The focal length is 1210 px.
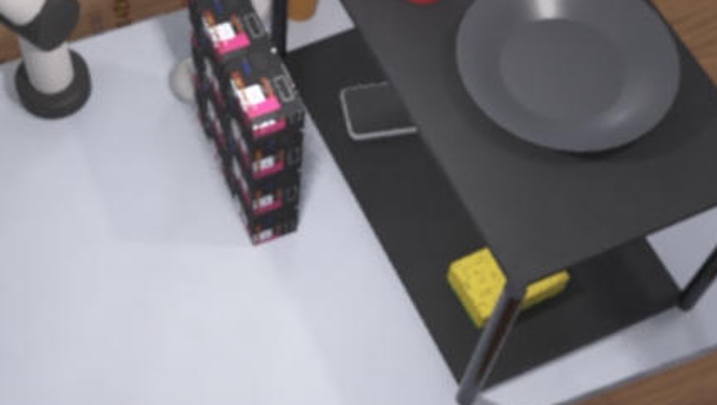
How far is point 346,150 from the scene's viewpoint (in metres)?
1.49

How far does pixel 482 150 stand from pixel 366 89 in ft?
1.26

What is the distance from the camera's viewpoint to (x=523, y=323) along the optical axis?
1401 mm

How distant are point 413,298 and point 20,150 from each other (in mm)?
516

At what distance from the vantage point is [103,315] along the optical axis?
137.5cm

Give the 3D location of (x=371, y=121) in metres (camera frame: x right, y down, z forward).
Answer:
(0.016, -0.100, 1.504)

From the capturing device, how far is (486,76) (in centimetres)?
119.5

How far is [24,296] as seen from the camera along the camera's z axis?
4.520 ft

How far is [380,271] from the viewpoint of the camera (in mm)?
1429

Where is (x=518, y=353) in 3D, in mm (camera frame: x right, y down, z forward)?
(177, 169, 1383)

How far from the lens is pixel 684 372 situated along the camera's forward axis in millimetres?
2269

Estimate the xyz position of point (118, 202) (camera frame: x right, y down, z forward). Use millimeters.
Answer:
(-290, 0, 1445)

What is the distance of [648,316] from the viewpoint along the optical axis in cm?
142.1

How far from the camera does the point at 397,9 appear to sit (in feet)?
4.07
